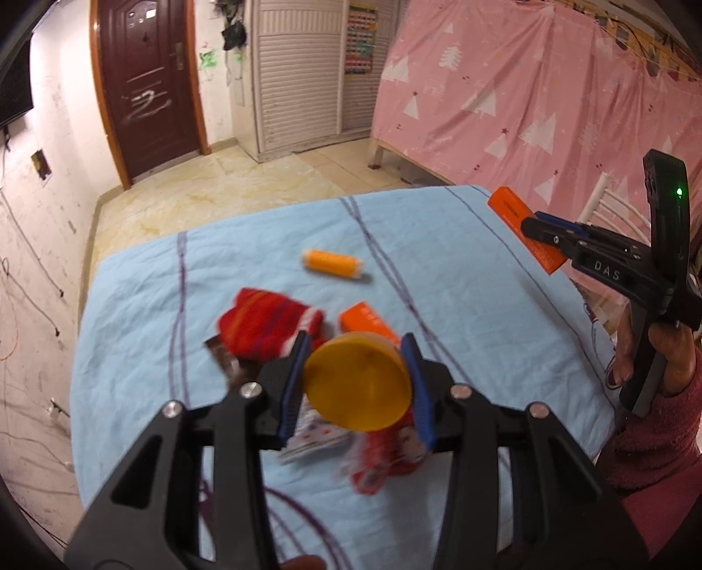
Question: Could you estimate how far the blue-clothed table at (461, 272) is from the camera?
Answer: Approximately 27.1 centimetres.

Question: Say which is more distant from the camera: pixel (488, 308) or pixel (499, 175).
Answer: Pixel (499, 175).

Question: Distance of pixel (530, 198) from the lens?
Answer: Approximately 110.9 centimetres.

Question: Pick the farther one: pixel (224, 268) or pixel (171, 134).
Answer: Pixel (171, 134).

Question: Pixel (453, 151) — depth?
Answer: Approximately 136.5 centimetres.

